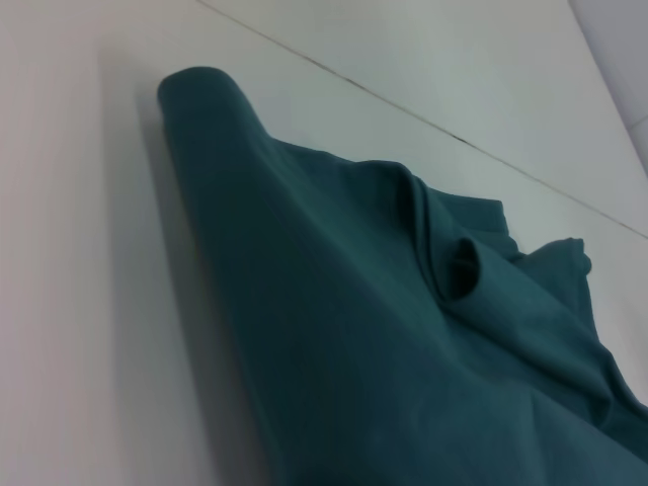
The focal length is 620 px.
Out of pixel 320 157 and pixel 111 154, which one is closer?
pixel 111 154

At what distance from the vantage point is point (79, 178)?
0.208 meters

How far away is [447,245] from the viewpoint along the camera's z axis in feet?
1.083

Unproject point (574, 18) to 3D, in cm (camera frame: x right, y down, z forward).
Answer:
(36.8, -32.7, 89.2)

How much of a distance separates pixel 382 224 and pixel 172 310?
0.443 ft

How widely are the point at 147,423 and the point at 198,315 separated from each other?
4.3cm

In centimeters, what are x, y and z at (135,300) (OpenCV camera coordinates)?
(-5.9, 1.7, 20.0)

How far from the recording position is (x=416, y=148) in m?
0.387

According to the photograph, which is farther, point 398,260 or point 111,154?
point 398,260

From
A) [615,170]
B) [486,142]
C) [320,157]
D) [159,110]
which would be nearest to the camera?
[159,110]

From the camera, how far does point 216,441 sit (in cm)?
19.7

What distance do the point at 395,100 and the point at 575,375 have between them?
201mm

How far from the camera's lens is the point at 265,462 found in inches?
8.17

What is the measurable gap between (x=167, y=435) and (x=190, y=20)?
0.190 meters

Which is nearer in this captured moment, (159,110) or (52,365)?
(52,365)

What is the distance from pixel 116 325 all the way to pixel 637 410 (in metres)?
0.345

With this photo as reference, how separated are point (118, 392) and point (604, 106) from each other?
0.780 meters

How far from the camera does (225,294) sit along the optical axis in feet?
0.740

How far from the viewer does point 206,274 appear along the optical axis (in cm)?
22.5

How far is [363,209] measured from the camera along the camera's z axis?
307mm

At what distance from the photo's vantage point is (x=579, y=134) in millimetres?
657

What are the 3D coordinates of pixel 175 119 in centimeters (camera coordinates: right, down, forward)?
(-5.4, -4.9, 23.8)

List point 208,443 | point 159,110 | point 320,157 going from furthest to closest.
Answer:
point 320,157 > point 159,110 > point 208,443
